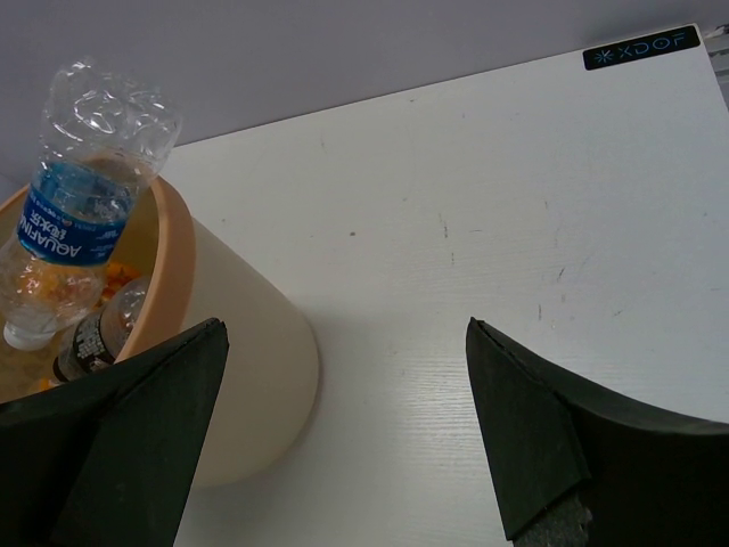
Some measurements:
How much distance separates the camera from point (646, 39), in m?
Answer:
0.496 metres
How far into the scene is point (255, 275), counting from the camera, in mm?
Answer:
401 millimetres
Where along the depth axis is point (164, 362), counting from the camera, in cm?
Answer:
10.4 centimetres
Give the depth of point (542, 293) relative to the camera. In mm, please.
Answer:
421 millimetres
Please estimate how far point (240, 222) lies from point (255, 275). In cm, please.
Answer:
23.4 centimetres
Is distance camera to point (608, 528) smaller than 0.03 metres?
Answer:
no
